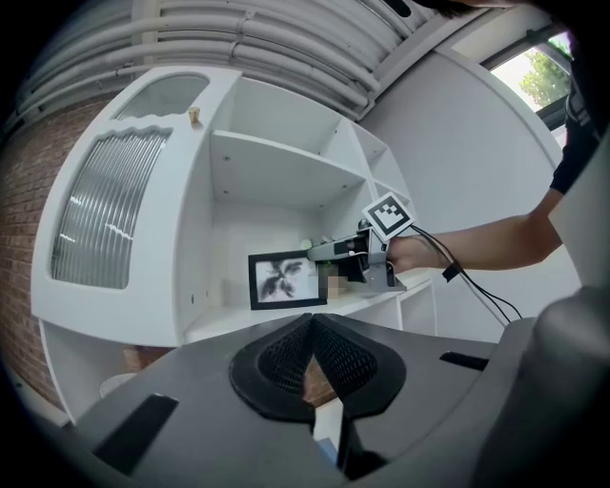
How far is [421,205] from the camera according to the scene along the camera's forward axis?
0.74m

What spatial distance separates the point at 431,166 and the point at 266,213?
0.99m

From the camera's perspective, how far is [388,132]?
34.51 inches

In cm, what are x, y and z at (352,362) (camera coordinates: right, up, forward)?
(2.4, -6.6, 6.4)

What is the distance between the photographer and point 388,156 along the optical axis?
598mm

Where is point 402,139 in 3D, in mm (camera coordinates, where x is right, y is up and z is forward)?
(680, 745, 795)

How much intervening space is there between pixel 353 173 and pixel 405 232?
370mm

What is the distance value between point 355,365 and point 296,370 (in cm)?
4.3

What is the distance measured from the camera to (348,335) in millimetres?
72

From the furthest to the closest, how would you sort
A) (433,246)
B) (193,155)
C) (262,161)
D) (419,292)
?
(419,292)
(262,161)
(433,246)
(193,155)

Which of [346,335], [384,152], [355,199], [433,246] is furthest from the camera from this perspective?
[384,152]

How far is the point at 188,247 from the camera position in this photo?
16.7 cm

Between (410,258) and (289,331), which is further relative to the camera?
(410,258)

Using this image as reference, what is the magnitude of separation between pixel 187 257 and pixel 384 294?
0.37 m

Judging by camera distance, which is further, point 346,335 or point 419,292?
point 419,292

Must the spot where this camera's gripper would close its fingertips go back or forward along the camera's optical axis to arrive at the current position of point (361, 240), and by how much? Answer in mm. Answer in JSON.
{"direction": "forward", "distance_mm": 128}

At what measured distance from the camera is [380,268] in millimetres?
222

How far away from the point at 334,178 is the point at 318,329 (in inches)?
14.46

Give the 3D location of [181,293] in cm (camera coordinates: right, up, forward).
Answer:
(-15.0, -6.0, 13.3)

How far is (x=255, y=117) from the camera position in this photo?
16.30 inches

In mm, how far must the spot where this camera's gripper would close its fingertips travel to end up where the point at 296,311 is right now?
153

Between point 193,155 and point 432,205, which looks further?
point 432,205

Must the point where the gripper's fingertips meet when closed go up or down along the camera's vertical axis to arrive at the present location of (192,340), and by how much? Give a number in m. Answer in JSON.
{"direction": "down", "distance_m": 0.060}

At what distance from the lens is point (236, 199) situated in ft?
1.32

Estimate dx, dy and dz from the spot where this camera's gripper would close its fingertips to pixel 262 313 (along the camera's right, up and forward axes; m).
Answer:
(-0.090, -0.073, 0.129)

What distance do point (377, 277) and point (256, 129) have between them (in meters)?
0.64

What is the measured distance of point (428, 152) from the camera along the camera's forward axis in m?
0.66
